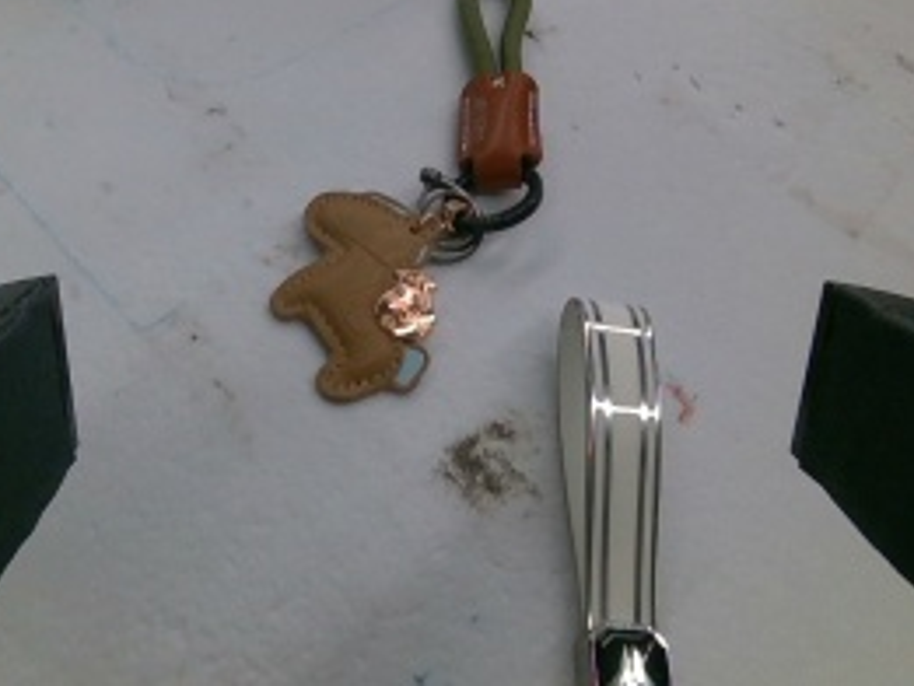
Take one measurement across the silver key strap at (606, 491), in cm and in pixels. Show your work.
True size ≈ 2.0 cm
Edge pixels: (566, 493), (661, 490)
Size in the image = √((661 − 566)² + (493 − 490)²) = 95 px
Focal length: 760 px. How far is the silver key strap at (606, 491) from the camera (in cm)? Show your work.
Depth = focal length × true size / size in the image = 760 × 2.0 / 95 = 16.0 cm
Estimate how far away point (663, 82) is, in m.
0.260
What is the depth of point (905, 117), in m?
0.266
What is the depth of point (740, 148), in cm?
24.6
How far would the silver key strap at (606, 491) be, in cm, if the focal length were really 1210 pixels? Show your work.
Depth = focal length × true size / size in the image = 1210 × 2.0 / 95 = 25.5 cm
